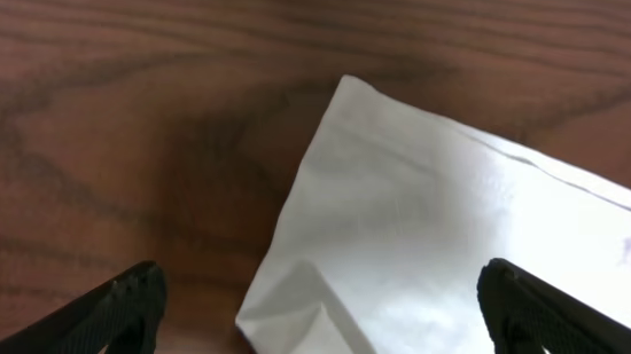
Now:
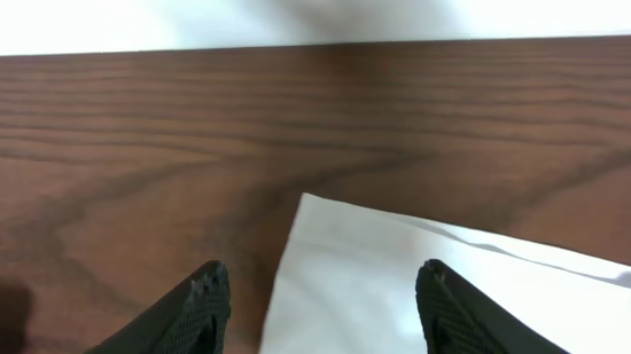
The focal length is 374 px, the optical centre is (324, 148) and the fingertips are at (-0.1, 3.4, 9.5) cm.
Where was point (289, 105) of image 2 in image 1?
out of view
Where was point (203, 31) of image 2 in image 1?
out of view
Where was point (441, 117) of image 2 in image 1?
[466, 30]
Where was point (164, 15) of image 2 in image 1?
out of view
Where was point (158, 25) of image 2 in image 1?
out of view
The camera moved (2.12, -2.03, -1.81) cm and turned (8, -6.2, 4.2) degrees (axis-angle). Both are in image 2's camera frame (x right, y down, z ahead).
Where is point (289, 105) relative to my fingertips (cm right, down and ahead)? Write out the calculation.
Same point in image 1: out of view, so can't triangulate
Depth ≈ 19.0 cm
Right of the camera = (x - centre x) × depth / focal length = (289 - 324) × 19.0 / 374 = -1.8 cm
Down from the camera = (y - centre y) × depth / focal length = (105 - 148) × 19.0 / 374 = -2.2 cm
Offset = (right, down, depth) - fingertips = (-1.8, -2.2, 19.0) - (-0.1, 3.4, 9.5) = (-1.7, -5.6, 9.5) cm
Between the fingers? no
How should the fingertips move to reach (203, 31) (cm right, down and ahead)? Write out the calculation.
Same point in image 1: out of view, so can't triangulate
Depth ≈ 19.7 cm
Right of the camera = (x - centre x) × depth / focal length = (203 - 324) × 19.7 / 374 = -6.4 cm
Down from the camera = (y - centre y) × depth / focal length = (31 - 148) × 19.7 / 374 = -6.2 cm
Offset = (right, down, depth) - fingertips = (-6.4, -6.2, 19.7) - (-0.1, 3.4, 9.5) = (-6.3, -9.6, 10.2) cm
Between the fingers? no
